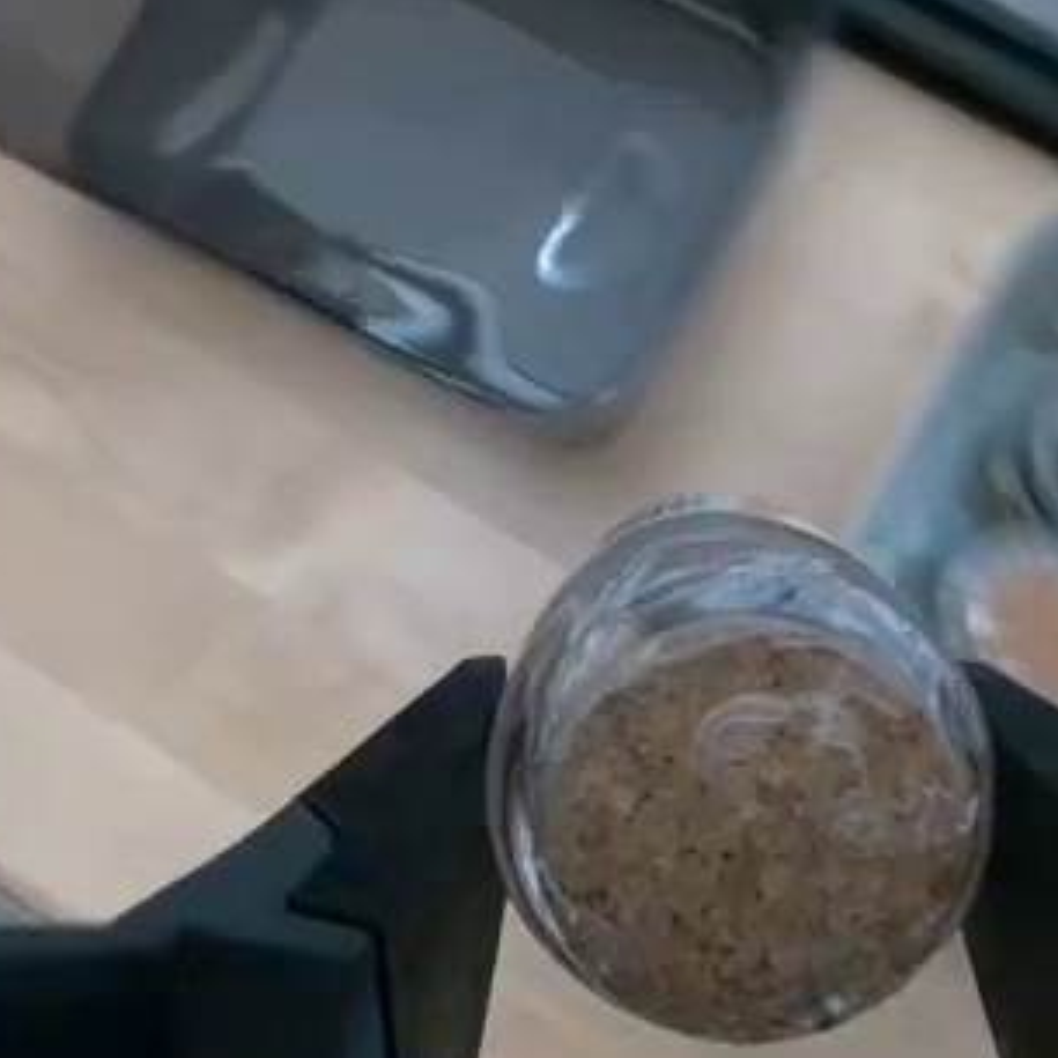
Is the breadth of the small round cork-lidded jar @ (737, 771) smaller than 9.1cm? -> yep
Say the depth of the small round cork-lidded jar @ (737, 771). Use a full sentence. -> The camera is separated from the small round cork-lidded jar @ (737, 771) by 7.9cm.
